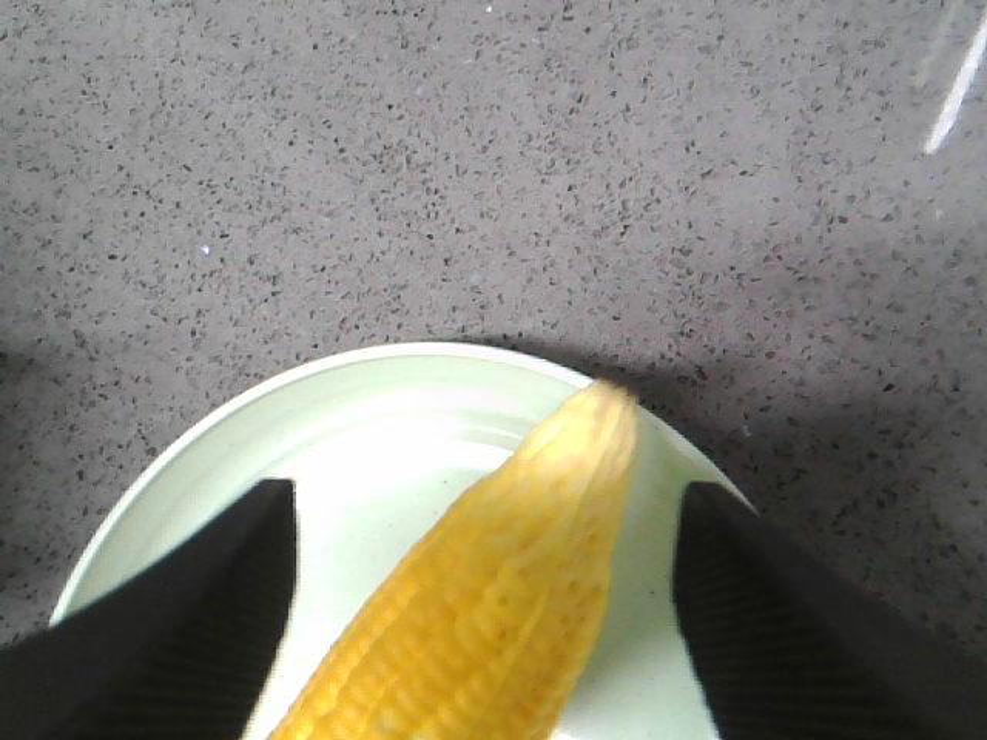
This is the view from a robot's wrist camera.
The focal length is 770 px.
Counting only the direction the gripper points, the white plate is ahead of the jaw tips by 72 mm.
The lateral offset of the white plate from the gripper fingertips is 28 mm to the left.
